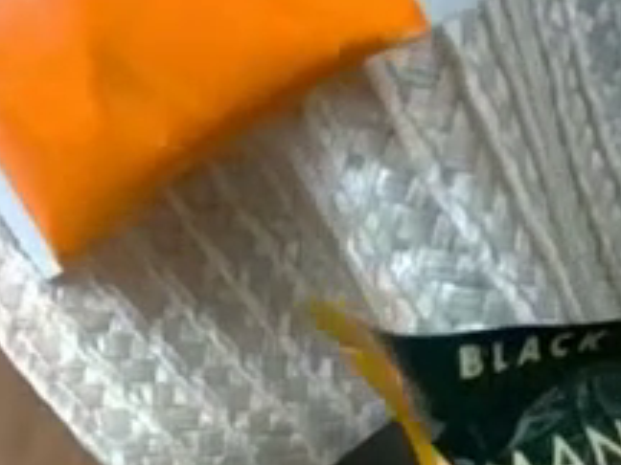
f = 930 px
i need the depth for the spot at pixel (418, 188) ~3.4 in
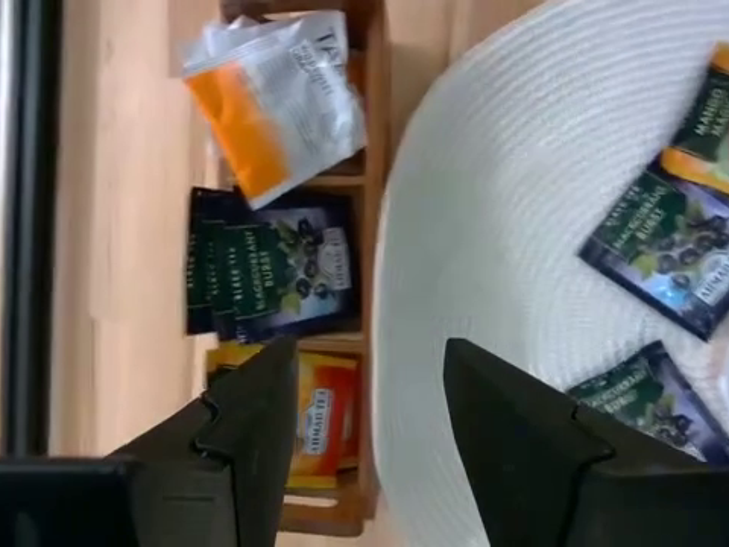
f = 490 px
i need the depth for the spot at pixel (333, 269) ~9.7 in
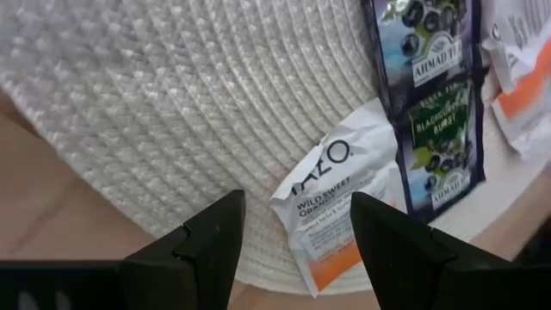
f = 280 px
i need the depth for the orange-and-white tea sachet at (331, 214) ~5.2 in
